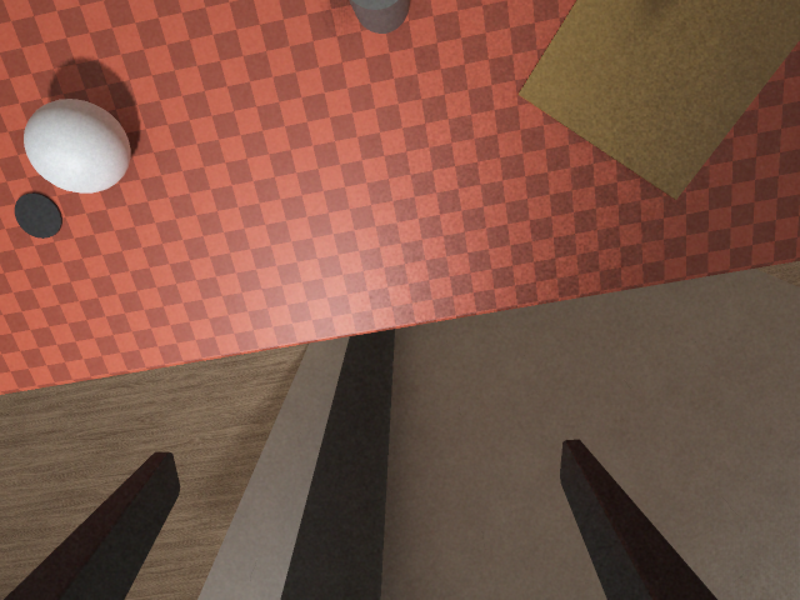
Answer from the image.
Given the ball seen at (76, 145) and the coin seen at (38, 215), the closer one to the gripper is the ball.
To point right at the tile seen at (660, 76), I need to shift 13 centimetres right and 9 centimetres up.
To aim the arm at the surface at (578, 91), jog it 9 centimetres right and 9 centimetres up.
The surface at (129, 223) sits 22 centimetres from the gripper's fingertips.
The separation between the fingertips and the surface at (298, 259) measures 18 centimetres.
